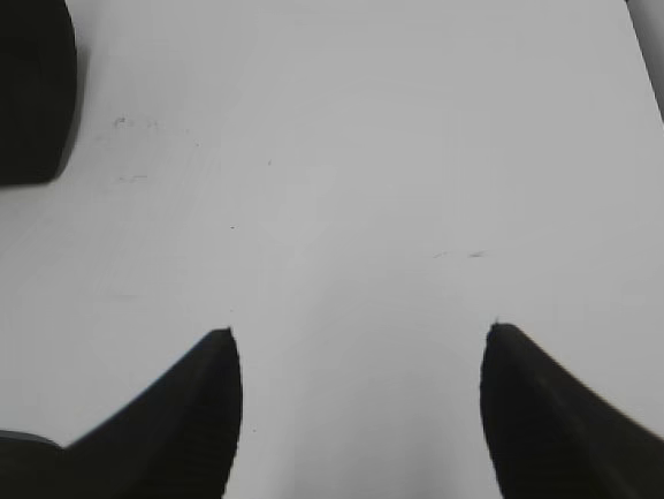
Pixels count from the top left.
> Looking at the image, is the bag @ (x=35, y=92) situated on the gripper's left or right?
left
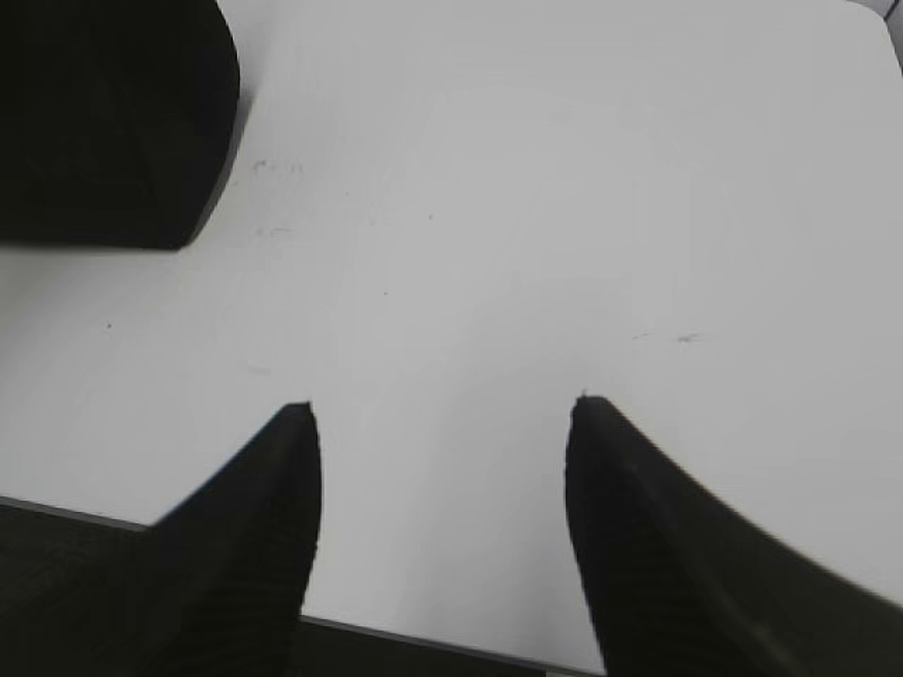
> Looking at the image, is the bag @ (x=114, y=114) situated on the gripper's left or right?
left
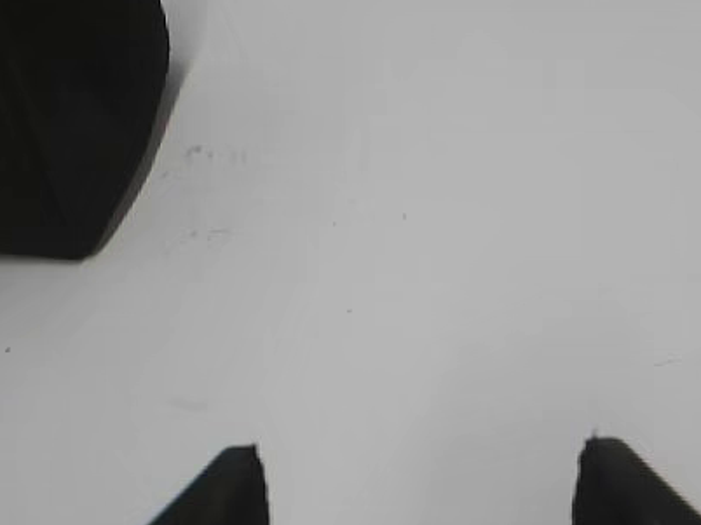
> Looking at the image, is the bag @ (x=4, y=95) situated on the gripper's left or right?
left
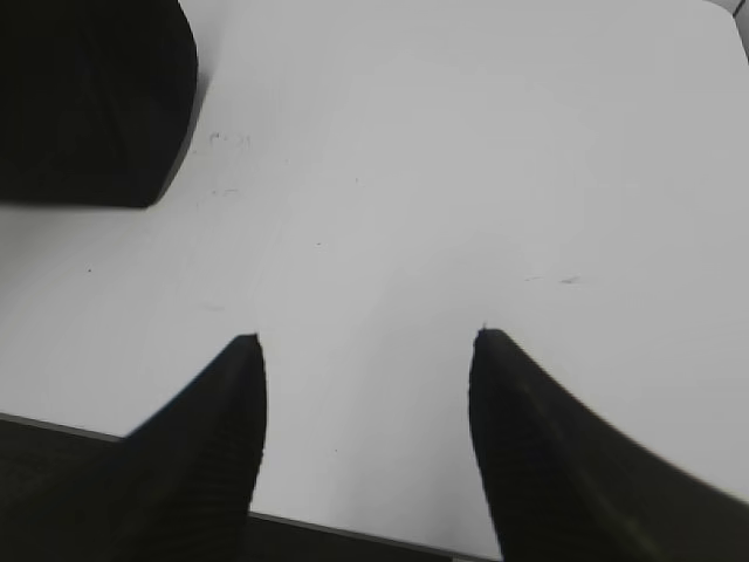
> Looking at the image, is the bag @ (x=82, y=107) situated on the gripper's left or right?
left
